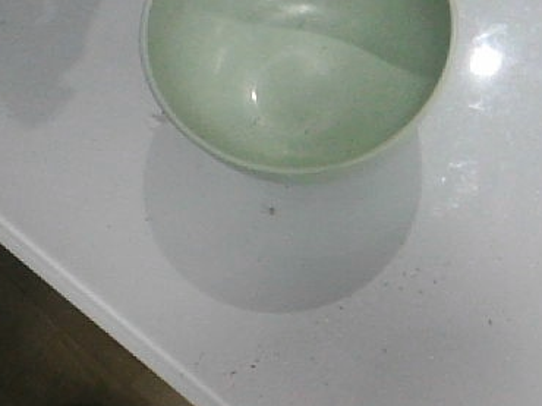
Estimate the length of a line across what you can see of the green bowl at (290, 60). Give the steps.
Physical size: about 12.7 cm
Edges: (144, 63), (446, 63)
Size in the image = 446 - 144 = 302 px
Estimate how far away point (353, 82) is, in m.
0.372
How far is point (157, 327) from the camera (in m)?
0.341
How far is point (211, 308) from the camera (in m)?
0.343
